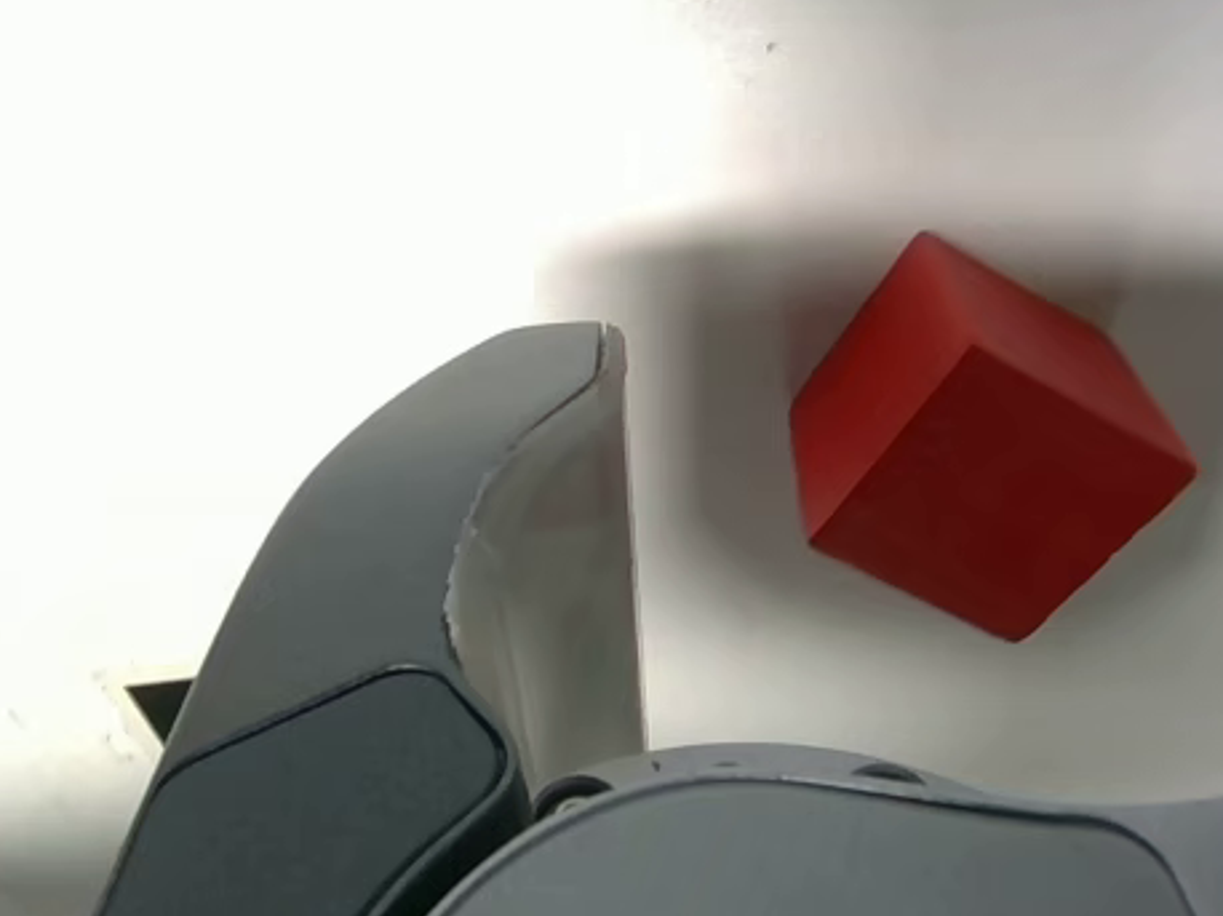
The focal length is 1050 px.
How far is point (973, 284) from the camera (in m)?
0.159
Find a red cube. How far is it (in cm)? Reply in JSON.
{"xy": [986, 439], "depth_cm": 14.5}
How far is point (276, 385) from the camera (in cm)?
19.6
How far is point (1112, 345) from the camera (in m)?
0.173
